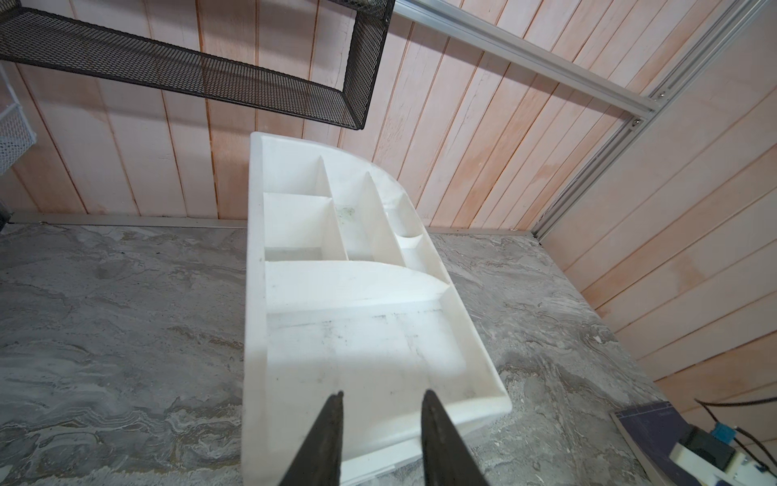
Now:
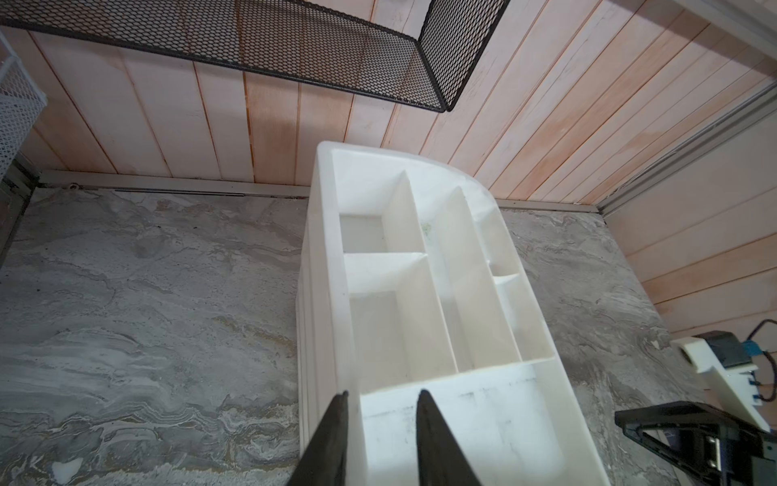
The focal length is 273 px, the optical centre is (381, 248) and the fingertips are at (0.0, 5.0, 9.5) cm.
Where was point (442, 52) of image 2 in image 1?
[353, 90]
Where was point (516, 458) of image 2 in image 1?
[421, 360]
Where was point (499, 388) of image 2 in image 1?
[409, 314]
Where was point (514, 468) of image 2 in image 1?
[420, 367]
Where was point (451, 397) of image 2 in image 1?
[366, 317]
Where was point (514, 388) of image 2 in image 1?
[423, 315]
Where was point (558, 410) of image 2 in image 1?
[460, 330]
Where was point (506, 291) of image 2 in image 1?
[416, 253]
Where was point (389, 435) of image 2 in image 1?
[308, 338]
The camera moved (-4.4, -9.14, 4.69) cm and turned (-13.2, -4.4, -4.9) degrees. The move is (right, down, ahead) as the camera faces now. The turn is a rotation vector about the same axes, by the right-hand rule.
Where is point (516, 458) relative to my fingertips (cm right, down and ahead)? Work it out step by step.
Same point in image 1: (421, 360)
Lens distortion: small
Without the rotation = (421, 360) rotated by (13.2, 4.4, 4.9) degrees = (433, 296)
Disparity in y = 296 - 458 = -162 px
Pixels from centre = 296 - 248 = 48 px
Depth = (focal length × move down - pixels from centre × move ahead) / disparity = (273 × (-9.14) - 48 × 4.69) / (-162) = (-2495.22 - 225.12) / (-162) = -2720.34 / (-162) = 16.8 cm
Right of the camera ≈ 8.3 cm
Down from the camera ≈ 12.1 cm
Offset = (right, down, depth) - fingertips = (8.3, 12.1, 16.8) - (0.0, 5.0, 9.5) = (8.3, 7.1, 7.3) cm
Is that point where the fingertips would close? no
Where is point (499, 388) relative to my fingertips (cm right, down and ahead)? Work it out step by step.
Same point in image 1: (409, 314)
Lens distortion: small
Without the rotation = (409, 314) rotated by (13.2, 4.4, 4.9) degrees = (426, 253)
Disparity in y = 253 - 388 = -135 px
Pixels from centre = 253 - 248 = 5 px
Depth = (focal length × move down - pixels from centre × move ahead) / disparity = (273 × (-9.14) - 5 × 4.69) / (-135) = (-2495.22 - 23.45) / (-135) = -2518.67 / (-135) = 18.7 cm
Right of the camera ≈ 8.1 cm
Down from the camera ≈ 9.0 cm
Offset = (right, down, depth) - fingertips = (8.1, 9.0, 18.7) - (0.0, 5.0, 9.5) = (8.1, 4.0, 9.2) cm
Is that point where the fingertips would close? no
